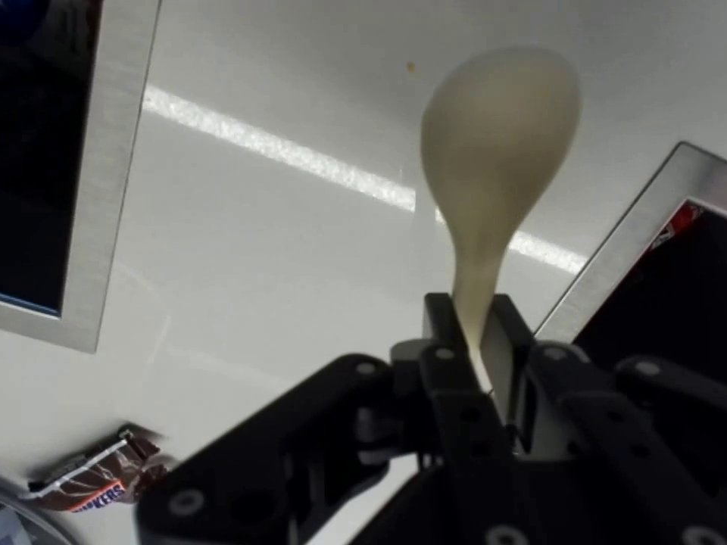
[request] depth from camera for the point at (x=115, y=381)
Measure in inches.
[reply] 10.8 in.
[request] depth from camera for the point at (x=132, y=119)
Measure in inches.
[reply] 8.0 in.
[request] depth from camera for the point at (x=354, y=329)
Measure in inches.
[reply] 9.9 in.
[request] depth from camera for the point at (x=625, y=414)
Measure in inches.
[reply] 3.9 in.
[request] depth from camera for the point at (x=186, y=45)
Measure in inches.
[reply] 7.5 in.
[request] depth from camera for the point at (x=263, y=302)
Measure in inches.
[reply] 9.7 in.
